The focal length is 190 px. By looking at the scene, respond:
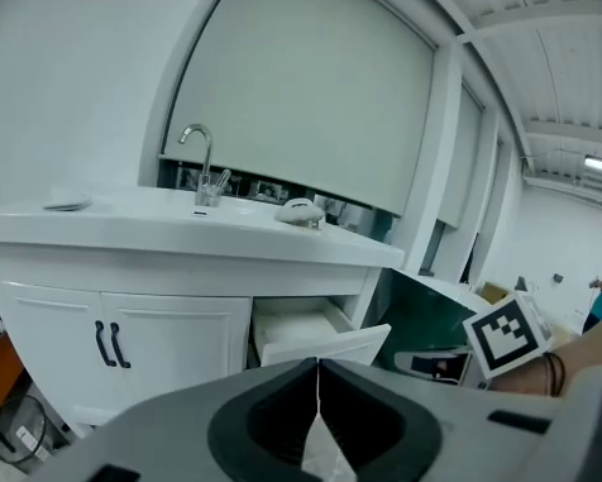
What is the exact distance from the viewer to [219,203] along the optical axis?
709mm

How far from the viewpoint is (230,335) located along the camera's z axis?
0.381m

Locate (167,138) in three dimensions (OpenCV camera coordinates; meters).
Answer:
(-0.617, -0.487, 0.760)

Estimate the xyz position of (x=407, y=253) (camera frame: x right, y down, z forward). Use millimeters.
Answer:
(813, 83, 1328)

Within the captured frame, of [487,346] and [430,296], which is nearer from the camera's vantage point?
[487,346]

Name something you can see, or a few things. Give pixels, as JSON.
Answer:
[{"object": "drawer", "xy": [320, 337]}]

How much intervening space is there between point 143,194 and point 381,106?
4.544ft

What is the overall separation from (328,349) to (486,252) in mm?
3087

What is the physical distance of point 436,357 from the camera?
0.165 m

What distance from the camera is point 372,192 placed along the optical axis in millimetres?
1239

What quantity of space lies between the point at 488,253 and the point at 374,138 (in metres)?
2.479

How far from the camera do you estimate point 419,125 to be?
4.079 ft

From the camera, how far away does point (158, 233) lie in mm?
255

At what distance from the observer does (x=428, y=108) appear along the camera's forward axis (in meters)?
1.235

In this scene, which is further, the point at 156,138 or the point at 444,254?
the point at 444,254

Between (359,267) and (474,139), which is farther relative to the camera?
(474,139)

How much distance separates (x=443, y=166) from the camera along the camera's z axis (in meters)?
1.222

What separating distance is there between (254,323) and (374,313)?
2.582 ft
